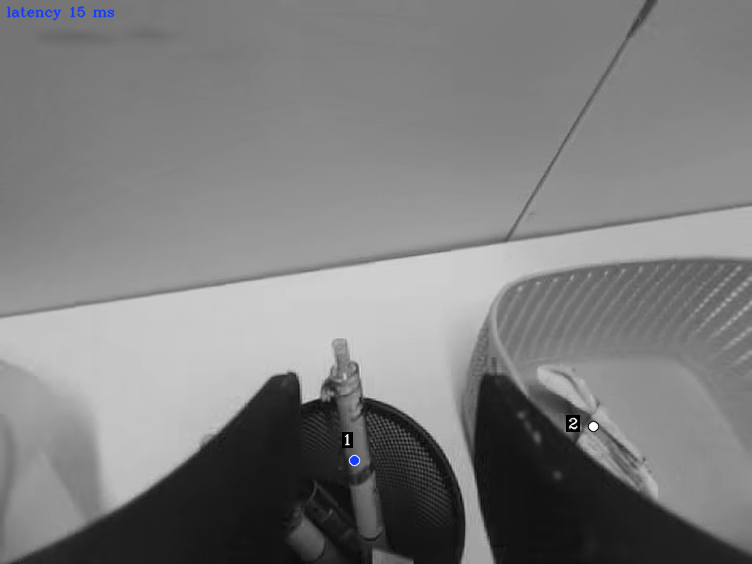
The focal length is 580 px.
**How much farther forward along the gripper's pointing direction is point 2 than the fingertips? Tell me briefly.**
Around 16.8 centimeters to go.

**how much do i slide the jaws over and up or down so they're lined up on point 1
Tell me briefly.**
That's 1.1 centimeters left and 7.6 centimeters down.

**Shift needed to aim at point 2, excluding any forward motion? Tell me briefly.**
Shift 11.8 centimeters right and 13.0 centimeters down.

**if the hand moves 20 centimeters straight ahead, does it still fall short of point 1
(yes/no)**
no

